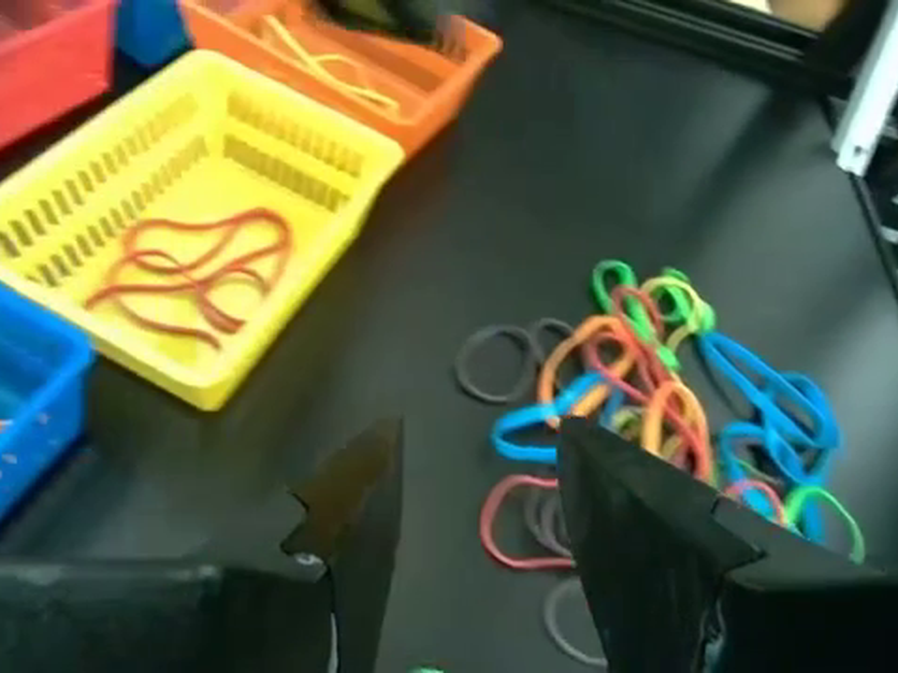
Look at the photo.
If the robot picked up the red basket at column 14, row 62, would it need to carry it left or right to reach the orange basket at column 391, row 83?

right

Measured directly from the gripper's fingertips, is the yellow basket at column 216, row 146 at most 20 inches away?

yes

